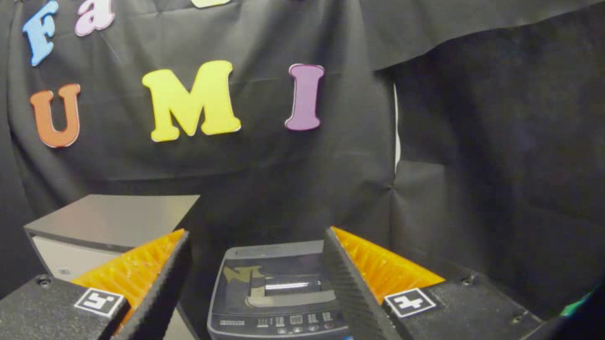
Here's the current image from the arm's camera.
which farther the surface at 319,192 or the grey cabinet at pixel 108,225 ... the surface at 319,192
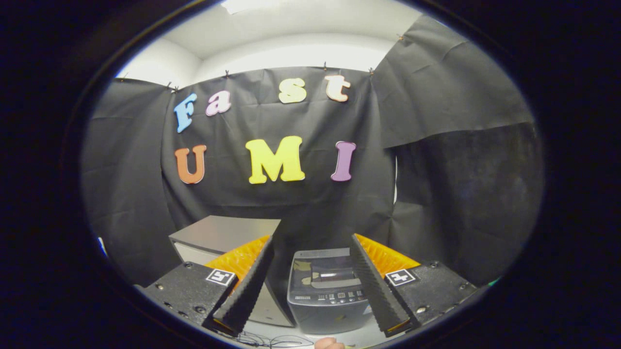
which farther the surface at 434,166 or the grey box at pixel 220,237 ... the surface at 434,166
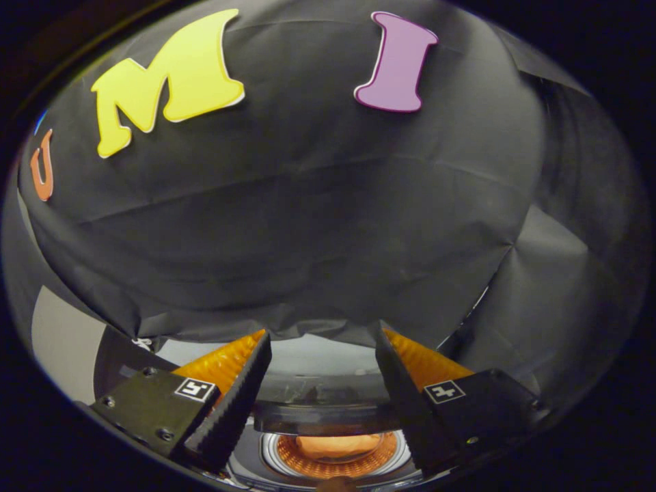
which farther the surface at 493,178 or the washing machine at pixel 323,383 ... the surface at 493,178
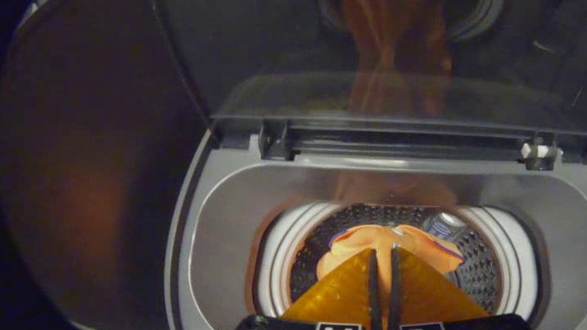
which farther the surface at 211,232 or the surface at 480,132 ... the surface at 211,232
